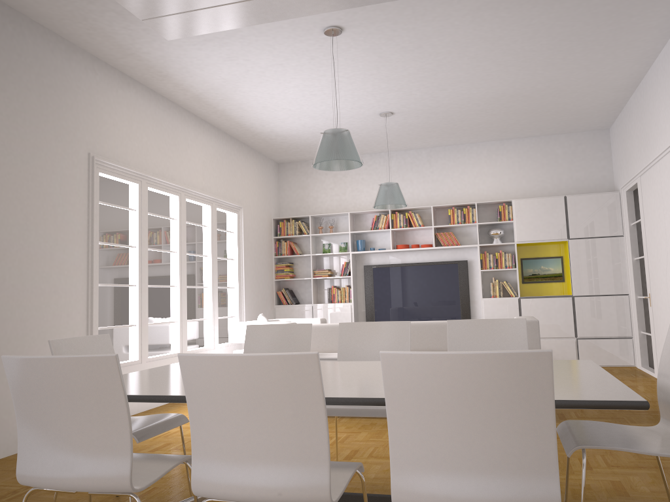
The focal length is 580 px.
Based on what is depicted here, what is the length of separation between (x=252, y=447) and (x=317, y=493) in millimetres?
244

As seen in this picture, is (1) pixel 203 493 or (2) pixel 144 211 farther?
(2) pixel 144 211

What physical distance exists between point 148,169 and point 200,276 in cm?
166

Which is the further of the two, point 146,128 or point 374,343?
point 146,128

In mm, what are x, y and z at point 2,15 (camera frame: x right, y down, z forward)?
(-2608, -1753, 4547)

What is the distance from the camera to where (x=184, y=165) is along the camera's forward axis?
7.09 m

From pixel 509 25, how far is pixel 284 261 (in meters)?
5.78

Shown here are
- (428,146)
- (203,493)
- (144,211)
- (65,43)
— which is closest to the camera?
(203,493)

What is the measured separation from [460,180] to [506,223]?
1.04 meters

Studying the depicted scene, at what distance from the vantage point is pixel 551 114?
7974 millimetres

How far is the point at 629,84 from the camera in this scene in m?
6.91

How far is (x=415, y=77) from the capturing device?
644 cm

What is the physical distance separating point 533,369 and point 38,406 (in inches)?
65.2

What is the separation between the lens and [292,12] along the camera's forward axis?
453 cm

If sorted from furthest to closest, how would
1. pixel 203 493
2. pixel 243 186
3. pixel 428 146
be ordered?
pixel 428 146
pixel 243 186
pixel 203 493

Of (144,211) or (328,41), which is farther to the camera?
(144,211)

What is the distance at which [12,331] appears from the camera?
4.45 meters

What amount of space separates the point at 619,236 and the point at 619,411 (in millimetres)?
3825

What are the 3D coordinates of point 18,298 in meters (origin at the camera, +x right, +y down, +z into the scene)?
(-2.47, 0.47, 4.53)

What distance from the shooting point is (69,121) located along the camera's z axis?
5.20 m

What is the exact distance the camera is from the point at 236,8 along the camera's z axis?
4.44 meters

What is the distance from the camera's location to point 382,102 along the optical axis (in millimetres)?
7241

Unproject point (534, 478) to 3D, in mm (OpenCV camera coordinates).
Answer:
(550, 662, 1603)
